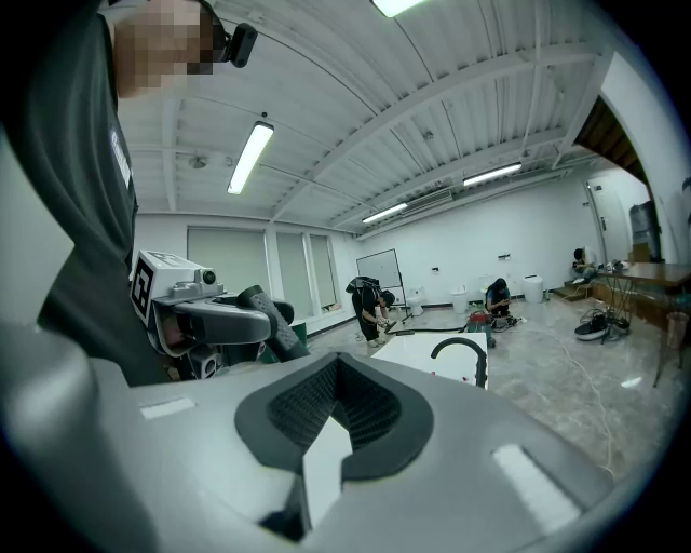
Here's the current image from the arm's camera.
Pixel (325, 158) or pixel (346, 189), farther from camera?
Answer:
pixel (346, 189)
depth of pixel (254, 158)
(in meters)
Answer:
1.45 m
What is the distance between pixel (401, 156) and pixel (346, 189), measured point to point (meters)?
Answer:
1.24 m
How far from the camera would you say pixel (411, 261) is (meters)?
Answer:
4.55 m
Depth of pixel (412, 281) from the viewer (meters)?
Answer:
4.57 m
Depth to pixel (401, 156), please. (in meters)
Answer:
2.23 m
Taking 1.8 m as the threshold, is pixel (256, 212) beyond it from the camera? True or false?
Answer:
true
